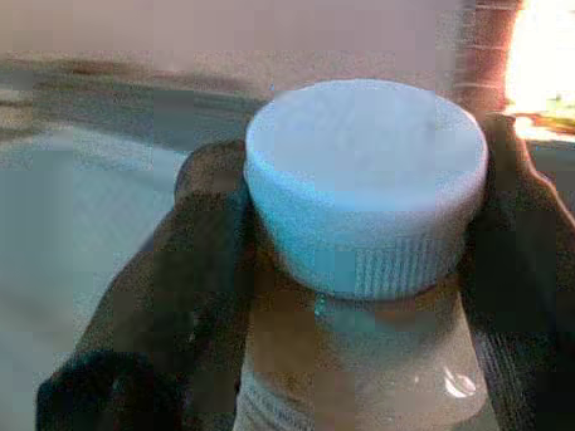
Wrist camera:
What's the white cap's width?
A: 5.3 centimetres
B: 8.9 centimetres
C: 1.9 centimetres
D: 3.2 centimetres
D
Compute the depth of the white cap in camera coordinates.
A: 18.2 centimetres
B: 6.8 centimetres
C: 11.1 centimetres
B
